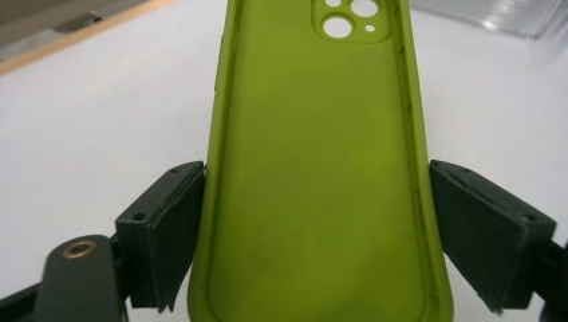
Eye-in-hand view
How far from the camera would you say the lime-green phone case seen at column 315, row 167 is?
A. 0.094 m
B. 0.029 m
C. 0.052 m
A
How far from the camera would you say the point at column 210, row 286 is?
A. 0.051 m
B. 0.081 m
B
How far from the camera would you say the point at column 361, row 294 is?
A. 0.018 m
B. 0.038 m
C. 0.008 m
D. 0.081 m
D
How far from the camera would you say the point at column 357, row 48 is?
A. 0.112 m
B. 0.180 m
A
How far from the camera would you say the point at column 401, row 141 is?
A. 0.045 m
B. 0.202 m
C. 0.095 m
C
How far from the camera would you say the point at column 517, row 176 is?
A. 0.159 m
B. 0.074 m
A
